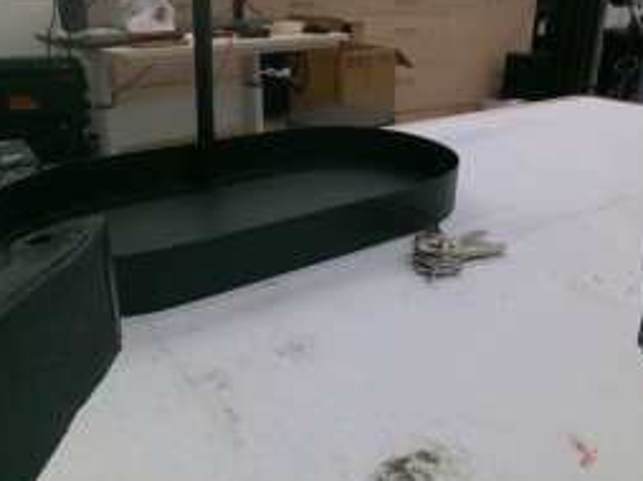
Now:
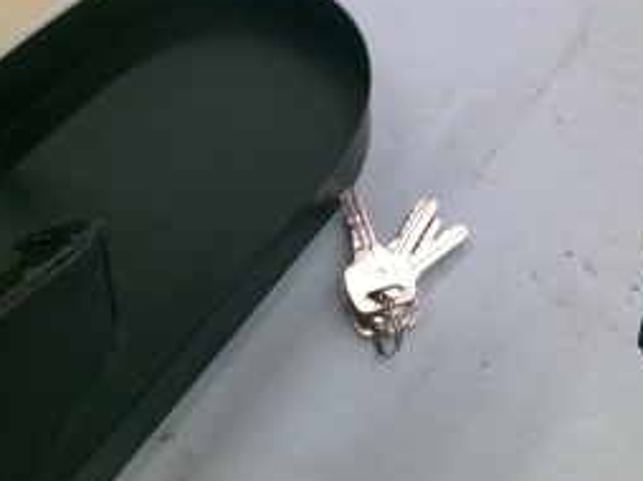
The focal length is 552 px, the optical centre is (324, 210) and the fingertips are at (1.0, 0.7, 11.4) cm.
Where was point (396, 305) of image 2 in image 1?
[445, 253]
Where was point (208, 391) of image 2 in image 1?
[306, 273]
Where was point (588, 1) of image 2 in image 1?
[622, 192]
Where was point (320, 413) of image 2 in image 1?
[378, 293]
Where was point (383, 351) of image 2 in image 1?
[431, 280]
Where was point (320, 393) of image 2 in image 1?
[381, 287]
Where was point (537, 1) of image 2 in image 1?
[585, 188]
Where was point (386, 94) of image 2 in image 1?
[467, 200]
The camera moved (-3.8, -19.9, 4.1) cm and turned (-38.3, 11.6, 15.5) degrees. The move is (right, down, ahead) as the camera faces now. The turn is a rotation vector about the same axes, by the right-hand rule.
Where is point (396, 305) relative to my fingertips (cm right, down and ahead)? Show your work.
Same point in image 1: (445, 253)
Lens distortion: small
Corrected for the turn = (445, 253) rotated by (38.3, -11.6, -15.5) degrees = (292, -179)
Parallax in y = -179 - 305 = -484 px
Pixels from centre = -179 - 210 = -389 px
Depth = (focal length * move down - pixels from centre * move ahead) / parallax = (552 * (-19.9) - (-389) * 4.1) / (-484) = (-10984.8 - (-1594.9)) / (-484) = -9389.9 / (-484) = 19.4 cm
Right of the camera = (x - centre x) * depth / focal length = (396 - 324) * 19.4 / 552 = 2.5 cm
Down from the camera = (y - centre y) * depth / focal length = (305 - 210) * 19.4 / 552 = 3.3 cm
Offset = (right, down, depth) - fingertips = (2.5, 3.3, 19.4) - (1.0, 0.7, 11.4) = (1.5, 2.6, 8.0) cm
Would closing now pinch that exact spot? no
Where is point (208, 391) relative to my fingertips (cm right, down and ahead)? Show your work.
Same point in image 1: (306, 273)
Lens distortion: small
Corrected for the turn = (306, 273) rotated by (38.3, -11.6, -15.5) degrees = (139, -110)
Parallax in y = -110 - 391 = -501 px
Pixels from centre = -110 - 210 = -320 px
Depth = (focal length * move down - pixels from centre * move ahead) / parallax = (552 * (-19.9) - (-320) * 4.1) / (-501) = (-10984.8 - (-1312)) / (-501) = -9672.8 / (-501) = 19.3 cm
Right of the camera = (x - centre x) * depth / focal length = (208 - 324) * 19.3 / 552 = -4.1 cm
Down from the camera = (y - centre y) * depth / focal length = (391 - 210) * 19.3 / 552 = 6.3 cm
Offset = (right, down, depth) - fingertips = (-4.1, 6.3, 19.3) - (1.0, 0.7, 11.4) = (-5.1, 5.6, 7.9) cm
Would closing now pinch that exact spot? no
